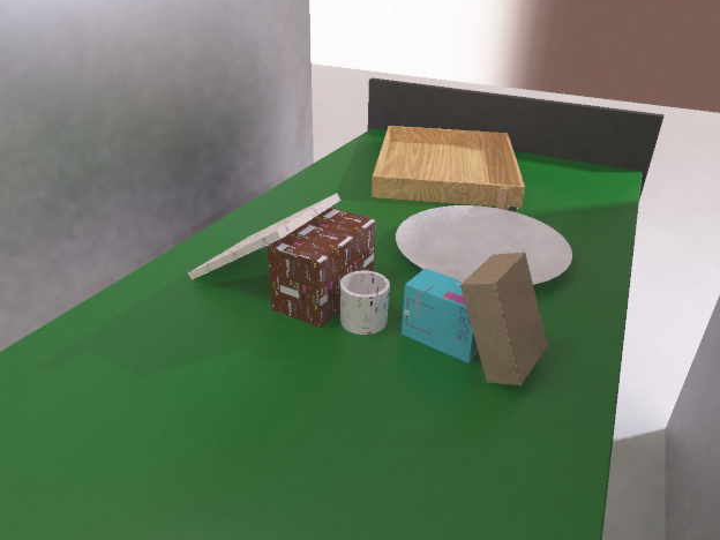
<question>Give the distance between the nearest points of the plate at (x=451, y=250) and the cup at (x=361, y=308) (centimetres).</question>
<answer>9 cm.</answer>
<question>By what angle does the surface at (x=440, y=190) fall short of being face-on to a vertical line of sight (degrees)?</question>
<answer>90°.</answer>
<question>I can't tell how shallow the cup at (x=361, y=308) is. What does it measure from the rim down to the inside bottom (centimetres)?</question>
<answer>5 cm.</answer>
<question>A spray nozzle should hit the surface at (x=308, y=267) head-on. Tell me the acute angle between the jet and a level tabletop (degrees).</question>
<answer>0°.</answer>
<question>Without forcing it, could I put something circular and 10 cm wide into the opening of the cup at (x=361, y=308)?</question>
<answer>Nope.</answer>
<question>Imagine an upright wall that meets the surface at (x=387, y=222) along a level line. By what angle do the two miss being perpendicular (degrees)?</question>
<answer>0°.</answer>
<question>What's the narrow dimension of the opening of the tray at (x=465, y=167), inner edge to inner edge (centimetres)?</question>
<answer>25 cm.</answer>
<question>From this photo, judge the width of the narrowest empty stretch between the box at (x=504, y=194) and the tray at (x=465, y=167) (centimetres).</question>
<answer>3 cm.</answer>
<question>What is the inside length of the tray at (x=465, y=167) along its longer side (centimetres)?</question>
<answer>31 cm.</answer>
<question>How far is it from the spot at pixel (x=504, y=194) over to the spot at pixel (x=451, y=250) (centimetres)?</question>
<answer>17 cm.</answer>
